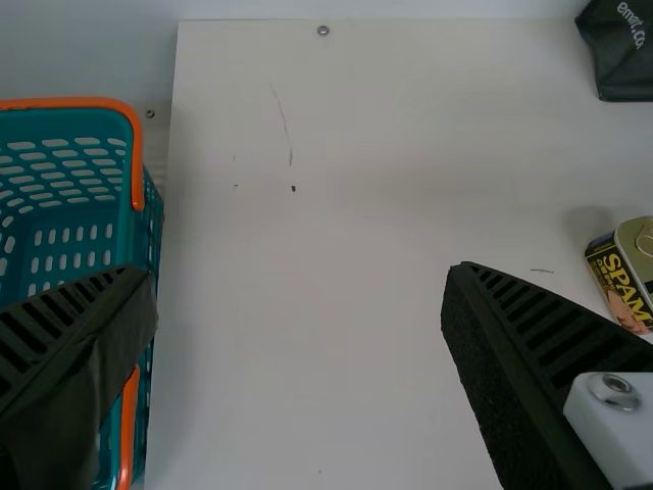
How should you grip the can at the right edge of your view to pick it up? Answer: Firmly, by its opposite sides.
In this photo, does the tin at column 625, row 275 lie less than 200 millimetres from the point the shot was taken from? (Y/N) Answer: N
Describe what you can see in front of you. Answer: A pale, mostly empty surface with a few scuffs and marks lies between two dark, ribbed gripper fingers. A teal plastic basket with orange handles stands on the left, and a can of Spam is at the right edge. A dark item with pale lettering is partly visible in the top right corner.
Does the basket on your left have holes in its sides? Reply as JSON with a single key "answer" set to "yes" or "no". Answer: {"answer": "yes"}
